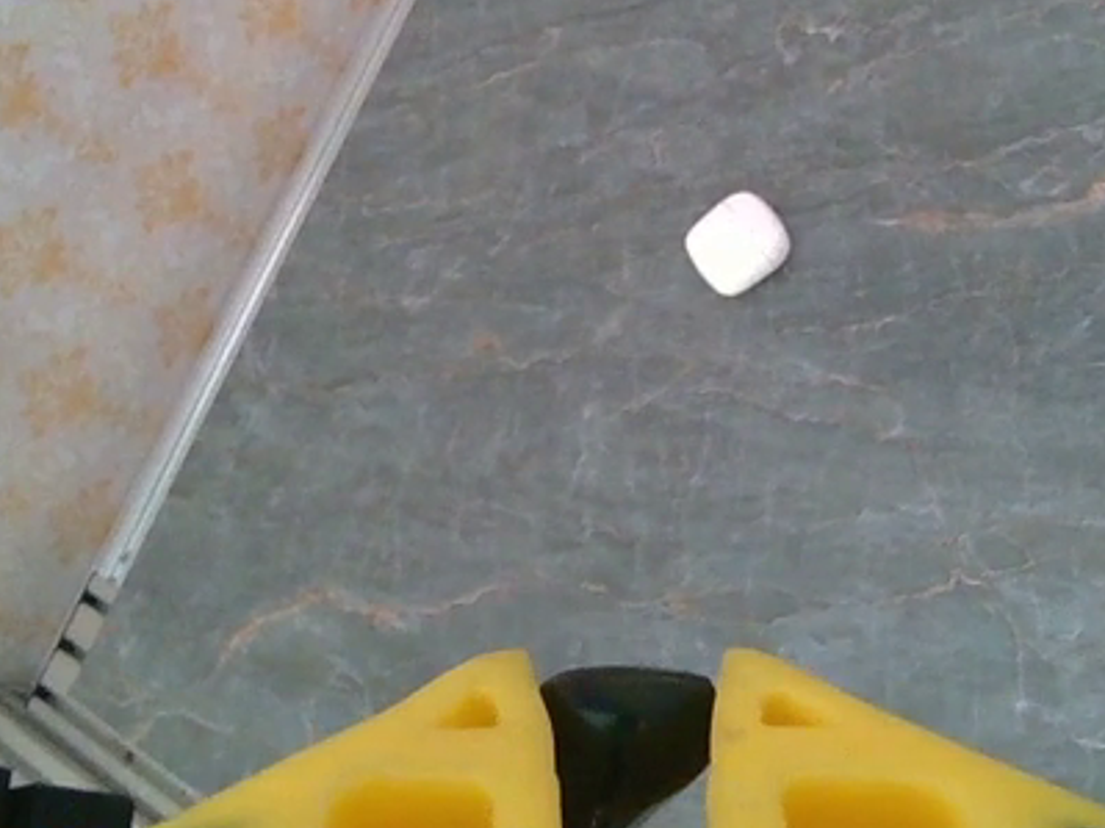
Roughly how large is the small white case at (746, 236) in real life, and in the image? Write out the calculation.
Physical size ≈ 4.5 cm
Edges: (702, 272), (776, 213)
Size in the image = sqrt((776 - 702)^2 + (272 - 213)^2) = 95 px
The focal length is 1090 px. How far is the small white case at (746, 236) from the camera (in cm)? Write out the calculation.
Distance from the camera = focal length * physical size / size in the image = 1090 * 4.5 / 95 = 51.6 cm
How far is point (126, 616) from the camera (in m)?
0.621
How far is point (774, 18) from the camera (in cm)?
58.6
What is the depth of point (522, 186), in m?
0.615
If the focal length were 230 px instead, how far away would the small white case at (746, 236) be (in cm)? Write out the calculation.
Distance from the camera = focal length * physical size / size in the image = 230 * 4.5 / 95 = 10.9 cm
